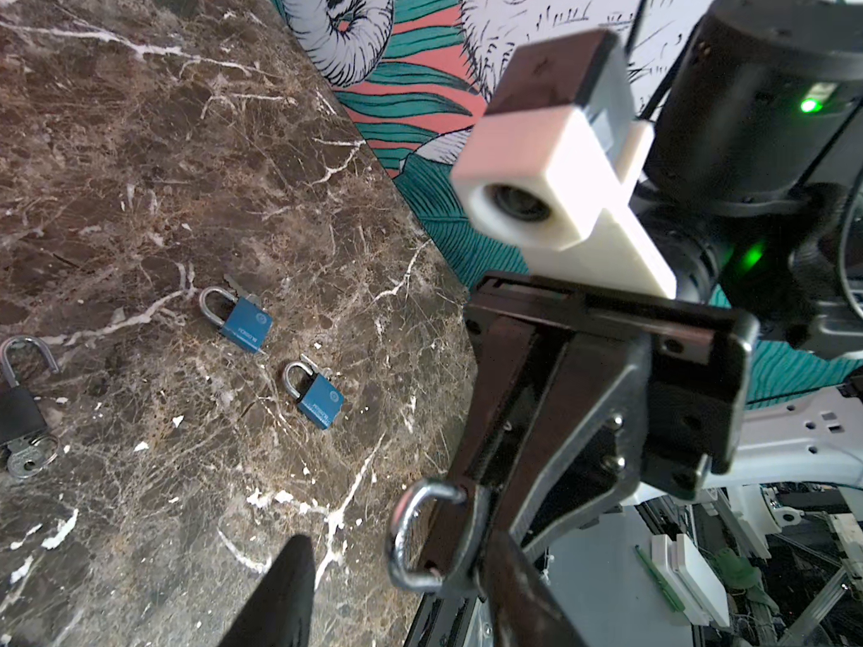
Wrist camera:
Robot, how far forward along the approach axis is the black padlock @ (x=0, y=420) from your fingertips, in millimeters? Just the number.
128
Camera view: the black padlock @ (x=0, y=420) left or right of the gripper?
left
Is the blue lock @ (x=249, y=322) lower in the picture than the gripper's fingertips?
no
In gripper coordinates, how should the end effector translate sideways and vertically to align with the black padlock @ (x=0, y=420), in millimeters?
217 left / 70 down
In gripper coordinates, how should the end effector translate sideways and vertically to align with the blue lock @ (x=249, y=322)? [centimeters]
12.2 left / 8.7 down
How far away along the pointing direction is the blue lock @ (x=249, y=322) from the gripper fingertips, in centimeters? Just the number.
26.7
